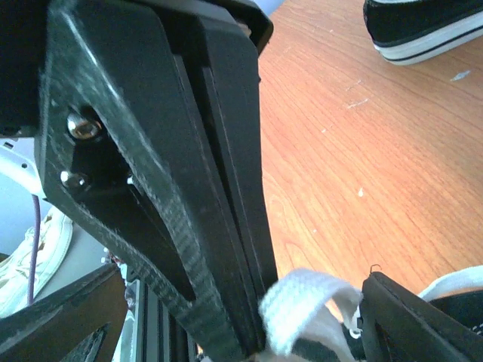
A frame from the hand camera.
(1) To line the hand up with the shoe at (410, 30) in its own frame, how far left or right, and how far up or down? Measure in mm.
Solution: right by 140, then up by 79
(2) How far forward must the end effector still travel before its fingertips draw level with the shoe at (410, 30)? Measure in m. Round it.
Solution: 0.21
